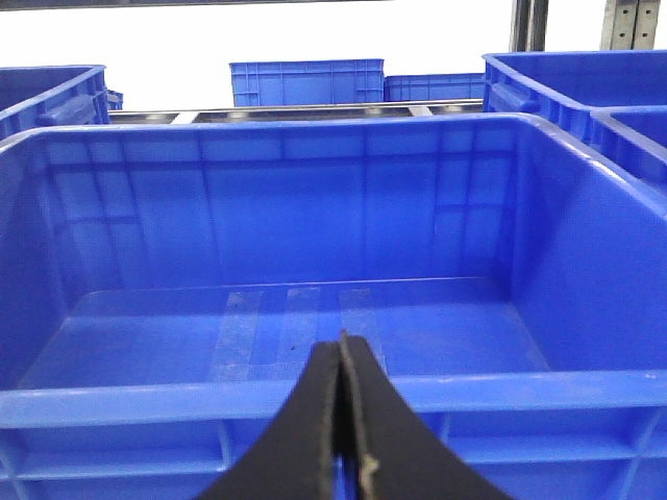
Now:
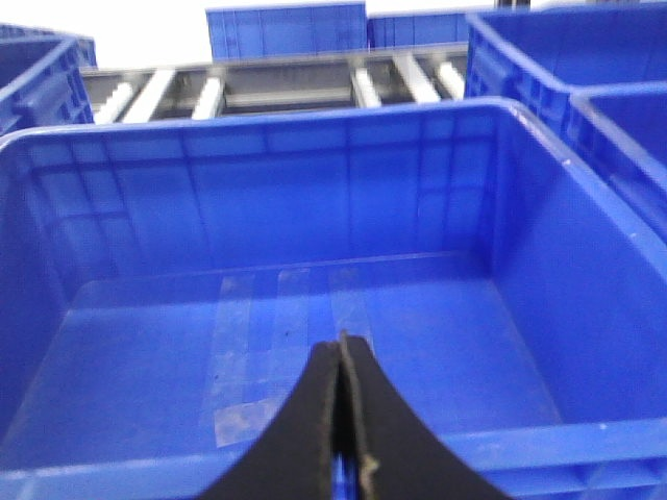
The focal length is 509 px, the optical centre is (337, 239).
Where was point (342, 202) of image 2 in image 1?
[356, 215]
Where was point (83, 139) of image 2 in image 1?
[101, 138]
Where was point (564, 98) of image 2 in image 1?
[584, 116]
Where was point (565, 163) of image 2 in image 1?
[589, 161]
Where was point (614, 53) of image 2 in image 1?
[630, 98]
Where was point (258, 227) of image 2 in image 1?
[270, 239]
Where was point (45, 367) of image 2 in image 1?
[36, 370]
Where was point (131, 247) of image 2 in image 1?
[139, 255]
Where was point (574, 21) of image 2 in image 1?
[589, 65]
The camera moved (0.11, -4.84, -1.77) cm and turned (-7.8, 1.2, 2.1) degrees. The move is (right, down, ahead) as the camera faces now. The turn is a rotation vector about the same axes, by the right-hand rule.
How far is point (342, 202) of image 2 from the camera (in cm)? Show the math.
Match in image 1: (356, 215)
Lens distortion: small
With the camera's turn undone = (356, 215) rotated by (7.8, -1.2, -2.1) degrees = (343, 144)
Shift in y = 144 − 202 = -58 px
Pixels from centre = 144 − 239 = -95 px
Depth = (focal length × move down − pixels from centre × move ahead) ÷ shift = (509 × (-4.84) − (-95) × (-1.77)) ÷ (-58) = (-2463.56 − 168.15) ÷ (-58) = -2631.71 ÷ (-58) = 45.4 cm
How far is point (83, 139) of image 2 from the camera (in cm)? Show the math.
Match in image 1: (101, 138)
Lens distortion: small
With the camera's turn undone = (101, 138) rotated by (7.8, -1.2, -2.1) degrees = (74, 72)
Shift in y = 72 − 139 = -67 px
Pixels from centre = 72 − 239 = -167 px
Depth = (focal length × move down − pixels from centre × move ahead) ÷ shift = (509 × (-4.84) − (-167) × (-1.77)) ÷ (-67) = (-2463.56 − 295.59) ÷ (-67) = -2759.15 ÷ (-67) = 41.2 cm
